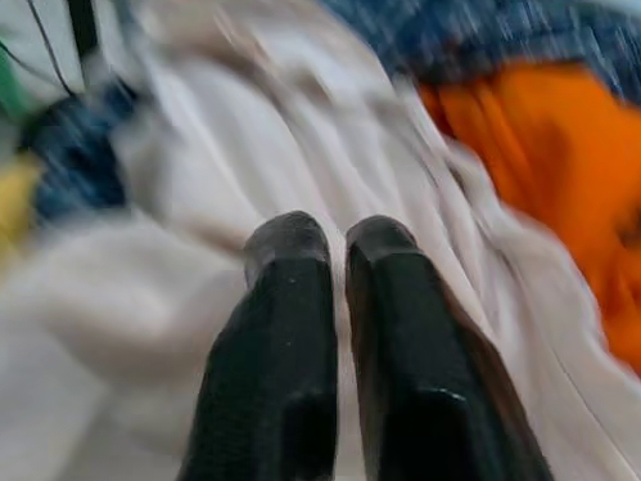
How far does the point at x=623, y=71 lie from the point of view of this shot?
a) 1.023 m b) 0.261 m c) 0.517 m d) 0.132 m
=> b)
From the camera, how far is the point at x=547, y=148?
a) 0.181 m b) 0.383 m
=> a)
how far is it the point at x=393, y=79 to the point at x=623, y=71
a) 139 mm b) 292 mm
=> a)
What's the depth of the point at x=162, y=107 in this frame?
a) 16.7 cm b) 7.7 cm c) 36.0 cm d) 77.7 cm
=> a)
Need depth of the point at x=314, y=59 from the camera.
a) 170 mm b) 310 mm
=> a)
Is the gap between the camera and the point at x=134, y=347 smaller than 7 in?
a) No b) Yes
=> b)
